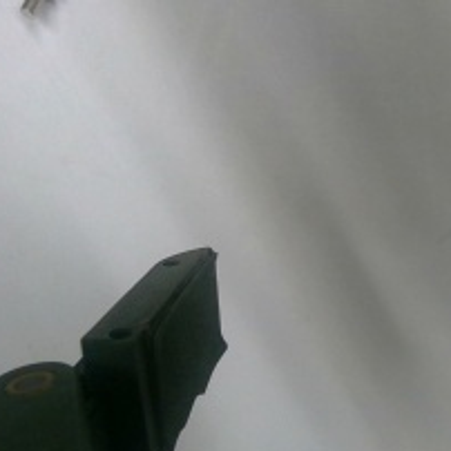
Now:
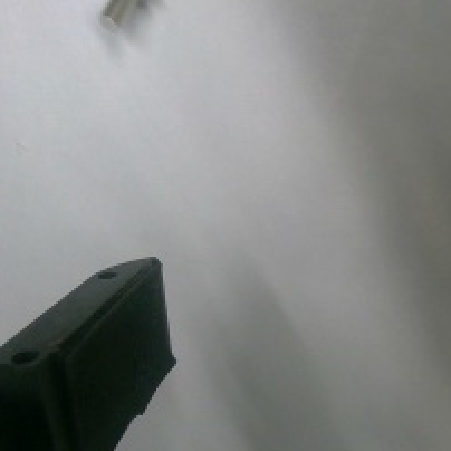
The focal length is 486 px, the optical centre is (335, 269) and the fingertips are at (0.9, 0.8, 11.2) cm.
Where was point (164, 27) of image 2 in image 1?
[67, 13]
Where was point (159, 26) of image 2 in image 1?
[64, 13]
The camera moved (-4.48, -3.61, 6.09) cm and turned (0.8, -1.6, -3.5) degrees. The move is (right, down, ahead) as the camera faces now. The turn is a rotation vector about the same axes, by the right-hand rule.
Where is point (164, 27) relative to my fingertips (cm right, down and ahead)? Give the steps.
In image 1: (67, 13)
Lens distortion: small
With the camera's turn undone = (67, 13) rotated by (-0.8, 1.6, 3.5) degrees = (102, 10)
Disparity in x = 102 - 164 = -62 px
Pixels from centre = 102 - 335 = -233 px
Depth = (focal length * move right - pixels from centre * move ahead) / disparity = (486 * (-4.48) - (-233) * 6.09) / (-62) = (-2177.28 - (-1418.97)) / (-62) = -758.31 / (-62) = 12.2 cm
Right of the camera = (x - centre x) * depth / focal length = (164 - 335) * 12.2 / 486 = -4.3 cm
Down from the camera = (y - centre y) * depth / focal length = (27 - 269) * 12.2 / 486 = -6.1 cm
From the fingertips = (right, down, depth) - fingertips = (-4.3, -6.1, 12.2) - (0.9, 0.8, 11.2) = (-5.2, -6.9, 1.0) cm
Between the fingers? no
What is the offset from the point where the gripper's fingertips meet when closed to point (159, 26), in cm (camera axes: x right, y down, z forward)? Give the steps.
In image 1: (64, 13)
Lens distortion: small
With the camera's turn undone = (64, 13) rotated by (-0.8, 1.6, 3.5) degrees = (99, 10)
Disparity in x = 99 - 159 = -60 px
Pixels from centre = 99 - 335 = -236 px
Depth = (focal length * move right - pixels from centre * move ahead) / disparity = (486 * (-4.48) - (-236) * 6.09) / (-60) = (-2177.28 - (-1437.24)) / (-60) = -740.04 / (-60) = 12.3 cm
Right of the camera = (x - centre x) * depth / focal length = (159 - 335) * 12.3 / 486 = -4.5 cm
Down from the camera = (y - centre y) * depth / focal length = (26 - 269) * 12.3 / 486 = -6.2 cm
From the fingertips = (right, down, depth) - fingertips = (-4.5, -6.2, 12.3) - (0.9, 0.8, 11.2) = (-5.4, -7.0, 1.1) cm
Between the fingers? no
